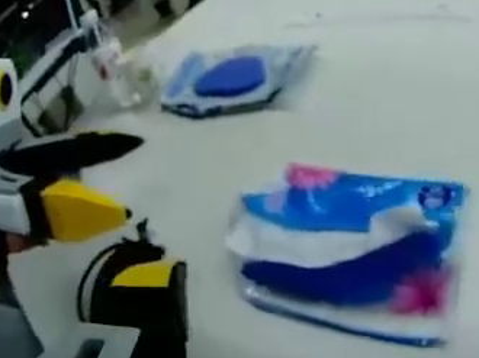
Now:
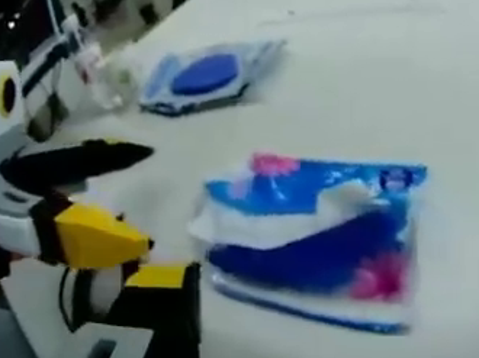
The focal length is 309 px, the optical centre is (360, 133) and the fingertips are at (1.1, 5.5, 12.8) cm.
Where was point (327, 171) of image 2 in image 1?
[363, 186]
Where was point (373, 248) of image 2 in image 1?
[414, 265]
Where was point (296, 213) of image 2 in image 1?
[341, 231]
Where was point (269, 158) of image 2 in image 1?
[306, 170]
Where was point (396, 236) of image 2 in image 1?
[440, 255]
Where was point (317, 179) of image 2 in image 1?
[355, 193]
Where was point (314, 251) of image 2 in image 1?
[358, 269]
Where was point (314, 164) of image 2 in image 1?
[349, 177]
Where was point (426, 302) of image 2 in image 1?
[464, 317]
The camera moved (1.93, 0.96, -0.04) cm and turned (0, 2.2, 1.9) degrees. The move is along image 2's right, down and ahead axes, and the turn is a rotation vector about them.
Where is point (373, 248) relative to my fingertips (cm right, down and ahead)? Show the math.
In image 1: (414, 265)
Lens distortion: too large to triangulate
Depth ≈ 14.9 cm
Right of the camera ≈ 0.7 cm
Down from the camera ≈ 5.9 cm
Offset = (right, down, depth) − fingertips = (0.7, 5.9, 14.9) − (1.1, 5.5, 12.8) = (-0.4, 0.4, 2.1) cm
Between the fingers? no
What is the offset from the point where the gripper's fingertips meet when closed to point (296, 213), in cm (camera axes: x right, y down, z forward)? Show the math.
In image 1: (341, 231)
Lens distortion: small
With the camera's turn undone = (341, 231) rotated by (0, -2.2, -1.9) degrees = (332, 232)
Shift in x = 332 − 296 = 36 px
Pixels from centre = 332 − 360 = -28 px
Depth = (focal length × move right − pixels from centre × move ahead) ÷ shift = (309 × 1.93 − (-28) × (-0.04)) ÷ 36 = (596.37 − 1.12) ÷ 36 = 595.25 ÷ 36 = 16.5 cm
Right of the camera ≈ -3.5 cm
Down from the camera ≈ 4.5 cm
Offset = (right, down, depth) − fingertips = (-3.5, 4.5, 16.5) − (1.1, 5.5, 12.8) = (-4.6, -1.0, 3.7) cm
Between the fingers? no
